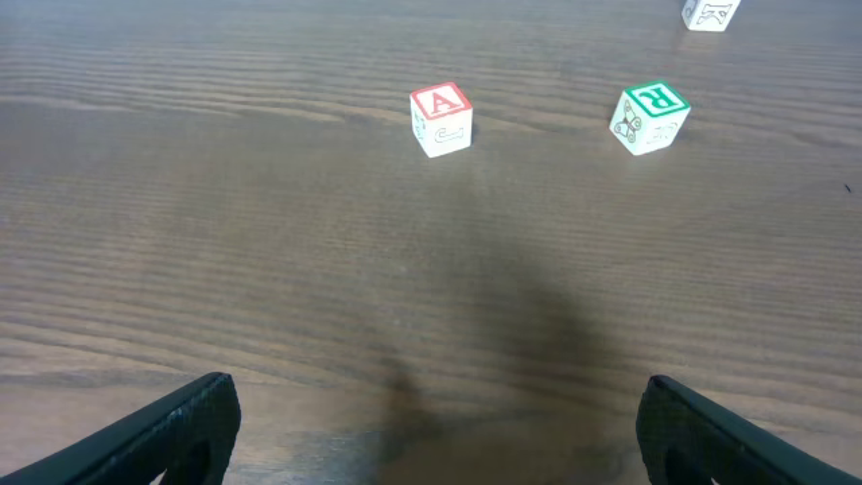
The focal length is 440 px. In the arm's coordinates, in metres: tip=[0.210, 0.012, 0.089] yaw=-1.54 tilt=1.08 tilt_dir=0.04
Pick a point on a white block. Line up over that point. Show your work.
White block: pixel (705, 22)
Going straight down, the gripper lands at: (434, 470)
Gap right in the picture ≈ 0.218 m
Gap up in the picture ≈ 0.325 m
Picture right, in the arm's axes = (cos(yaw), sin(yaw)) = (cos(-1.54), sin(-1.54)) = (0.031, -1.000)
Picture up, in the arm's axes = (-sin(yaw), cos(yaw)) = (1.000, 0.031)
Move = gap right × picture right + gap up × picture up = 0.218 × (0.031, -1.000) + 0.325 × (1.000, 0.031) = (0.332, -0.208) m
Goal = tip + move = (0.210, 0.012) + (0.332, -0.208) = (0.542, -0.196) m
Distance to move = √(0.332² + (-0.208)²) = 0.392 m
Lined up before the move (within 0.02 m)? 0.392 ≥ 0.02, so no
